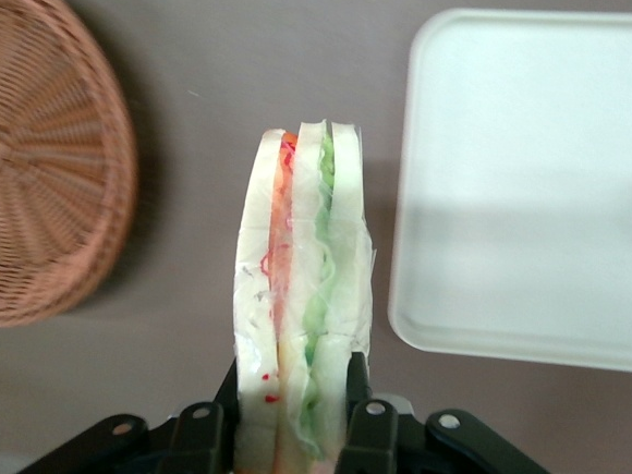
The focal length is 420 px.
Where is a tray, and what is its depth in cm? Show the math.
Pixel: (542, 184)
Opposite edges: (530, 360), (539, 12)
Size in pixels = sqrt((539 - 530)^2 + (360 - 12)^2) = 348 px
True size ≈ 26.9 cm
Distance from the camera = focal length * true size / size in pixels = 420 * 26.9 / 348 = 32.5 cm
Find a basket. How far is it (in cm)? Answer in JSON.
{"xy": [40, 202], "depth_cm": 35.8}
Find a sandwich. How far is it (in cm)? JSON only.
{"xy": [300, 300], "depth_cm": 15.0}
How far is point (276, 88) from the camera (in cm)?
33.0
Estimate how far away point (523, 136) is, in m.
0.313
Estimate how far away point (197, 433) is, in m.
0.103
